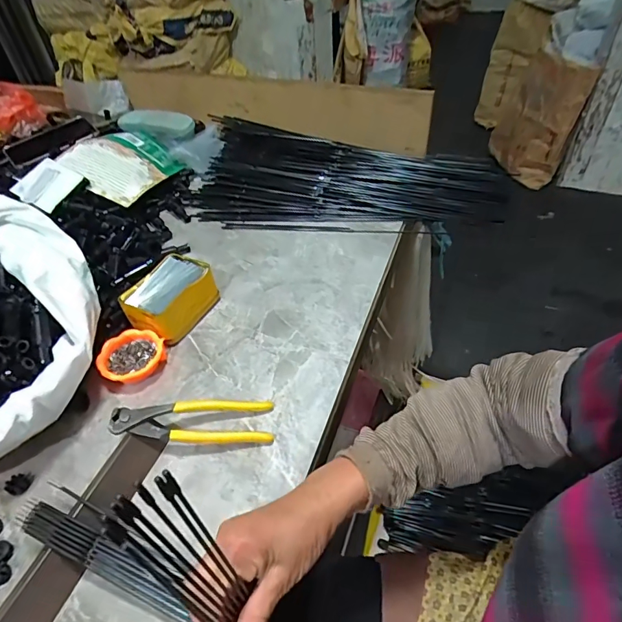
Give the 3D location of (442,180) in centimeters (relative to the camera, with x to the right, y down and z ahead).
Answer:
(23.3, -23.1, 76.3)

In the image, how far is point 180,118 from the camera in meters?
0.935

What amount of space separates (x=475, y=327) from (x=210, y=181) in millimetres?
1126

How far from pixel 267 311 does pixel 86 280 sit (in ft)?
0.766

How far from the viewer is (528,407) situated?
35.7 cm

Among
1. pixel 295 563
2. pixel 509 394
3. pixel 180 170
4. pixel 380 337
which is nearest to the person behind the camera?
pixel 295 563

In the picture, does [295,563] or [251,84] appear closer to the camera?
[295,563]

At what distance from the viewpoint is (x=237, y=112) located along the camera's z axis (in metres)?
1.024

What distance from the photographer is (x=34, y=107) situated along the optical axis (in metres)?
1.032

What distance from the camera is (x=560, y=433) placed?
332mm

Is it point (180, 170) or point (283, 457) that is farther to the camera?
point (180, 170)

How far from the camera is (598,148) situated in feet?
6.591

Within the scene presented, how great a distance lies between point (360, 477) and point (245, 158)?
686 mm

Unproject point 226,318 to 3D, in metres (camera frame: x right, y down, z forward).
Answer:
(-0.119, 0.011, 0.608)

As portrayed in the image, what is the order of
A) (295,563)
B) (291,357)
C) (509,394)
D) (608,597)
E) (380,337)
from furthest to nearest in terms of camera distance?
(380,337), (291,357), (509,394), (295,563), (608,597)

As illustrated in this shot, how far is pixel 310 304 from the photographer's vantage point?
2.019 feet

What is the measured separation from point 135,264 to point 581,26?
6.981ft

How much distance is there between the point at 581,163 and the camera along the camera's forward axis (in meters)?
2.084

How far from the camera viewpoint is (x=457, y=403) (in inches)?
16.09

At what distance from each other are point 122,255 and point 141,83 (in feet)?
2.184

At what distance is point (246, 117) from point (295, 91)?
0.634 ft

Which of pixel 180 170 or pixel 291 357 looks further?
pixel 180 170

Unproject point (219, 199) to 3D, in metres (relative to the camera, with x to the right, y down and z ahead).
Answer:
(-0.174, -0.213, 0.826)
